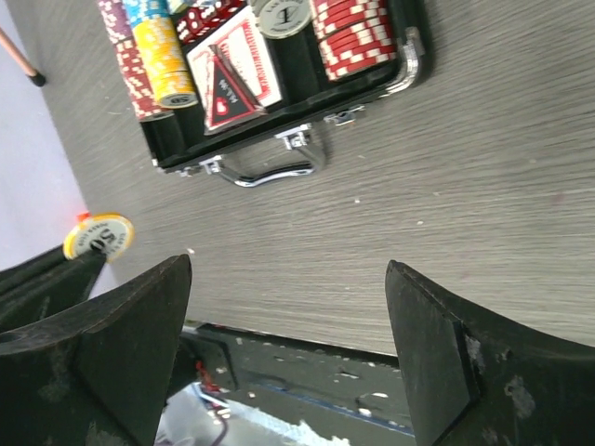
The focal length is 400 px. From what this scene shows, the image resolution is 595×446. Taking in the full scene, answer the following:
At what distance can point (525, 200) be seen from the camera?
21.5 cm

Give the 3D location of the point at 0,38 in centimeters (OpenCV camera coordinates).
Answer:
(-41.7, -25.9, 55.4)

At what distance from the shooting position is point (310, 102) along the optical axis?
0.24 metres

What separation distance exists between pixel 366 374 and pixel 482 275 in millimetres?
150

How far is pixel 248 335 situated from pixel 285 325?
0.08 meters

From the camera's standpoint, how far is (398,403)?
0.33 m

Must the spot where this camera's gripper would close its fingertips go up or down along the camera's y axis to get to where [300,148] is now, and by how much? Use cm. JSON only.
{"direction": "up", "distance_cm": 6.8}

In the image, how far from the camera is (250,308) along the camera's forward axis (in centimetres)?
44.1

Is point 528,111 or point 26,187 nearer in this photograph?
point 528,111

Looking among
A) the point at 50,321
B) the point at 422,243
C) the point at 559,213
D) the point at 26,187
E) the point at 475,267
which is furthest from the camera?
the point at 26,187

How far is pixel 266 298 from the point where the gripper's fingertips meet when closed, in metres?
0.27

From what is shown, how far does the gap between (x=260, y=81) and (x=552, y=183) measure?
0.624ft

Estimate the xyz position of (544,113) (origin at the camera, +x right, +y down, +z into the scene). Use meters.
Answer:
(0.120, -0.053, 0.196)

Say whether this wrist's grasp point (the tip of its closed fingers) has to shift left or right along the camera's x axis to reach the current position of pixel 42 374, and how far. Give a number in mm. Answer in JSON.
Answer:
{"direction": "left", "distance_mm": 36}

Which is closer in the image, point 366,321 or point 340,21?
point 340,21

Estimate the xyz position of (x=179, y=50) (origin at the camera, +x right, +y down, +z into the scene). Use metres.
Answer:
(-0.098, -0.144, 0.333)

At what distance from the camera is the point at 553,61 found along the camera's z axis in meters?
0.19

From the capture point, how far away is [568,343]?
7.4cm

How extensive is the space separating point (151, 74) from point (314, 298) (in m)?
0.24

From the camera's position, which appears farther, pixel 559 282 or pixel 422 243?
pixel 422 243

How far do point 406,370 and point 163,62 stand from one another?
1.008 feet

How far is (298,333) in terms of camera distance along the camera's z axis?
0.40m

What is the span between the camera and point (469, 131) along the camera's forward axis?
8.78 inches

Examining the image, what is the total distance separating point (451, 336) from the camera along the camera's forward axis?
88mm

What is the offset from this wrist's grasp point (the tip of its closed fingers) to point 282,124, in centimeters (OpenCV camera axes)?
(-0.6, -8.3, 12.0)

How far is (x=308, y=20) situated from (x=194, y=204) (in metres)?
0.25

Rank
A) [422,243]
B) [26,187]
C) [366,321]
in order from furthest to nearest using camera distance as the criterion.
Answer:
[26,187], [366,321], [422,243]
